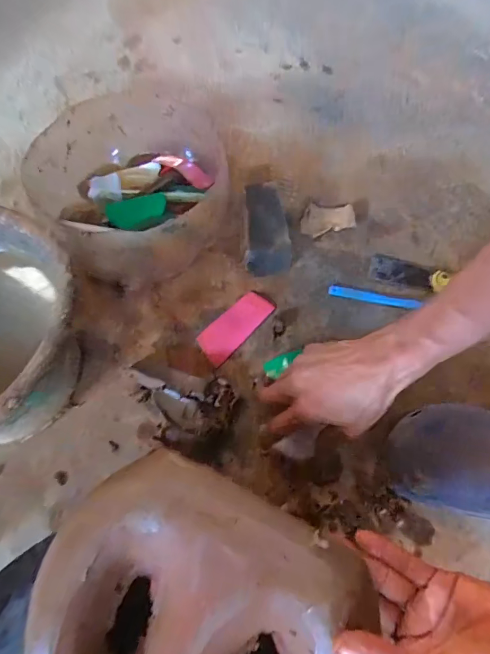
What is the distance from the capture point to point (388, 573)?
307mm

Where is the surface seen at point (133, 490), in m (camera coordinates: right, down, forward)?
(-0.081, 0.120, 0.298)

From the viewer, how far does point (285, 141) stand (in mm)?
669

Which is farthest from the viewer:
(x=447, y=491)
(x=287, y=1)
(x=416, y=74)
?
(x=287, y=1)

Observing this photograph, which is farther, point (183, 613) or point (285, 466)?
point (285, 466)

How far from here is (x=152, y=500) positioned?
292mm

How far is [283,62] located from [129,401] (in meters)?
0.669

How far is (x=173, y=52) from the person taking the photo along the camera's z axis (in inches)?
30.51

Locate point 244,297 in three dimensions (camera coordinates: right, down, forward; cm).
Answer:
(-0.1, -3.9, 53.7)

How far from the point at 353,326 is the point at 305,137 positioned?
0.355 meters

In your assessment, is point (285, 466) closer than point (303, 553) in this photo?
No

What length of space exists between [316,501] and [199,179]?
446 mm

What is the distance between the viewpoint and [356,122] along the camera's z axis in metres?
0.685

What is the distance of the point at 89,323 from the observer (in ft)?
1.691

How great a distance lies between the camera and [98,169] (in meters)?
0.604

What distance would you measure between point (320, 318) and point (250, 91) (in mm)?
466

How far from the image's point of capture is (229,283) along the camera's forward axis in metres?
0.545

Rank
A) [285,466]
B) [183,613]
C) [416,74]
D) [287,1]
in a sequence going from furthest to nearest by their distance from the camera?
[287,1], [416,74], [285,466], [183,613]

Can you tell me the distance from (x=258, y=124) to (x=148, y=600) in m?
0.671

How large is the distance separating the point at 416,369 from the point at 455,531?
0.643ft

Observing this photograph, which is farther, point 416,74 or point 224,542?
point 416,74

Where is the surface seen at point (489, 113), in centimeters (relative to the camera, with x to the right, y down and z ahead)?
(41.9, -36.5, 69.5)

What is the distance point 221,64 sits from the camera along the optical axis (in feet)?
2.389
